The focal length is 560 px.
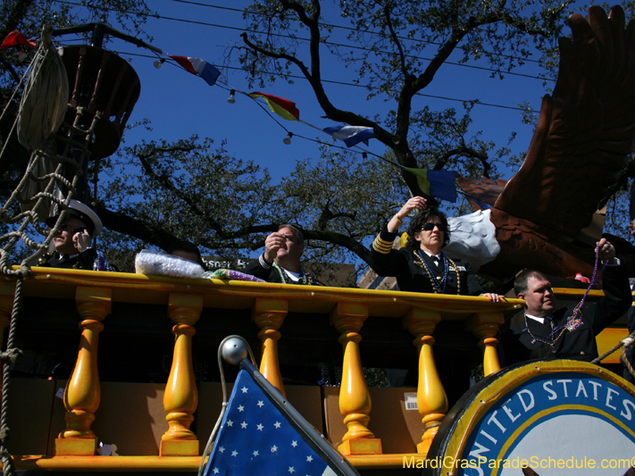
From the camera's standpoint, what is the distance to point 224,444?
1714mm

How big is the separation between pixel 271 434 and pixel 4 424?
845 mm

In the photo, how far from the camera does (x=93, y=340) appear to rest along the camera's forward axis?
2081mm

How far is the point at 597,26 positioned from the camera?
5125 mm

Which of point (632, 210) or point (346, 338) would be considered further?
point (632, 210)

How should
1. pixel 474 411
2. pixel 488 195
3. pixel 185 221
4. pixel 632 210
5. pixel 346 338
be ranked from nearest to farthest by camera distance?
pixel 474 411, pixel 346 338, pixel 632 210, pixel 488 195, pixel 185 221

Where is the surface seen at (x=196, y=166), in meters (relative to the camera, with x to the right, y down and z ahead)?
(-2.10, -1.24, 9.75)

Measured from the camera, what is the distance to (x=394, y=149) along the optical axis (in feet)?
27.9

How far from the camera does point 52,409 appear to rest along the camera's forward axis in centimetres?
199

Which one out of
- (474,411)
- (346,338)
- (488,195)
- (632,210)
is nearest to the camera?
(474,411)

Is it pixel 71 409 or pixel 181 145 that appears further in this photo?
pixel 181 145

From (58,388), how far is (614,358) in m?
3.50

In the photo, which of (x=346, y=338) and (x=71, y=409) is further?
(x=346, y=338)

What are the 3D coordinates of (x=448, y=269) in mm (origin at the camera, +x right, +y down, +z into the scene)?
(780, 185, 3312)

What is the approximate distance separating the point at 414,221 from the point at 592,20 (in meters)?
3.07

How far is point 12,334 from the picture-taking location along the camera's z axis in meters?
1.93

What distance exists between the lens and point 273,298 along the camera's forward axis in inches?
89.2

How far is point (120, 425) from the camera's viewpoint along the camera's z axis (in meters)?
2.02

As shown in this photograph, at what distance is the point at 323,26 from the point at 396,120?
2039 millimetres

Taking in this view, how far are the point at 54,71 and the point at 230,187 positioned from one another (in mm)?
6050

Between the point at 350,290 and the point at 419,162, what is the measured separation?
848cm

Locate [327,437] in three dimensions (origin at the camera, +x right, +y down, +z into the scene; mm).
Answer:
(39, 785, 2211)

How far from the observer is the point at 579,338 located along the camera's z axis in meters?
3.05
